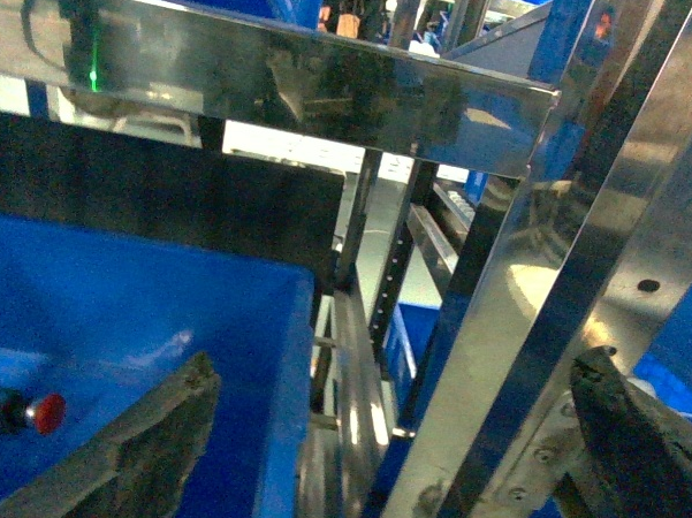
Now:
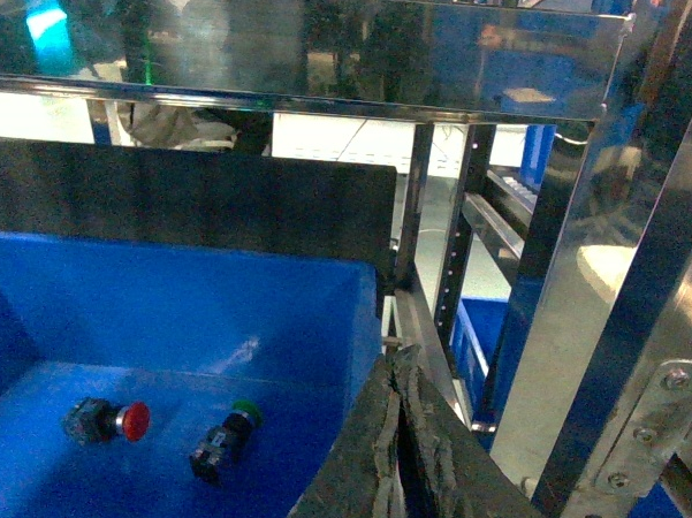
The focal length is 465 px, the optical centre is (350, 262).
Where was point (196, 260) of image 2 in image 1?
[131, 250]
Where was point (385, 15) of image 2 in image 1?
[337, 57]
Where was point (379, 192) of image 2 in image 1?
[325, 201]
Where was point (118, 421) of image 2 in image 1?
[28, 413]
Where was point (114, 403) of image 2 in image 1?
[27, 393]
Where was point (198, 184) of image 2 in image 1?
[140, 172]
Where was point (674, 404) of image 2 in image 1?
[569, 430]
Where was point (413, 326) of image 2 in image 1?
[349, 328]
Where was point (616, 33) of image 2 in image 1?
[544, 106]
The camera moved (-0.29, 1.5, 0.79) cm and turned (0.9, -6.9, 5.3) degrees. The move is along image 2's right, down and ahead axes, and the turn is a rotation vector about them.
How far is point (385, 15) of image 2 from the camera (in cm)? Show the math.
Same point in image 1: (337, 57)
Lens distortion: small
Without the rotation = (337, 57) rotated by (-0.9, 6.9, -5.3) degrees = (374, 65)
Disparity in y = 65 - 15 = 50 px
Pixels from centre = 65 - 262 = -197 px
Depth = (focal length * move down - pixels from centre * move ahead) / disparity = (465 * 1.5 - (-197) * 0.79) / 50 = (697.5 - (-155.63)) / 50 = 853.13 / 50 = 17.1 cm
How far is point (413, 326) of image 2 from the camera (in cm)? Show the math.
Same point in image 1: (349, 328)
Lens distortion: small
Without the rotation = (349, 328) rotated by (-0.9, 6.9, -5.3) degrees = (412, 333)
Disparity in y = 333 - 326 = 7 px, too small to triangulate
Depth ≈ 90.1 cm
